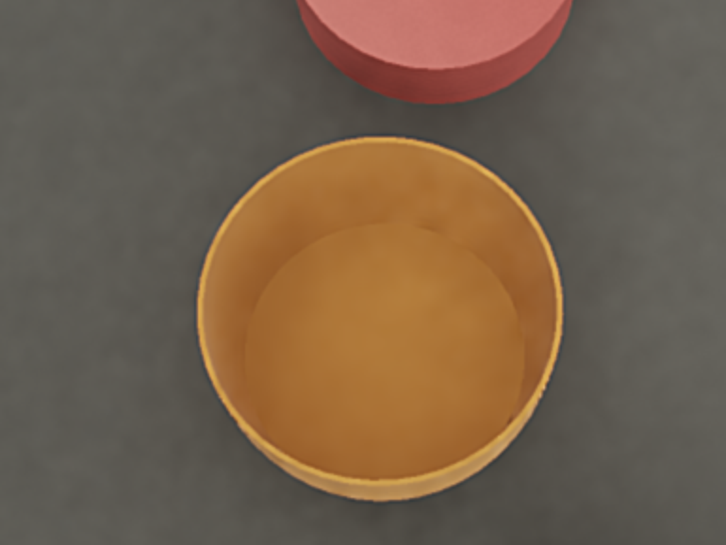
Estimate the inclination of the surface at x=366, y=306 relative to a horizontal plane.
0°
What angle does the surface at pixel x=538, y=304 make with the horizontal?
82°
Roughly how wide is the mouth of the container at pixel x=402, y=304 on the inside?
74 millimetres
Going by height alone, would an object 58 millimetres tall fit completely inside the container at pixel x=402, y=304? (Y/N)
N
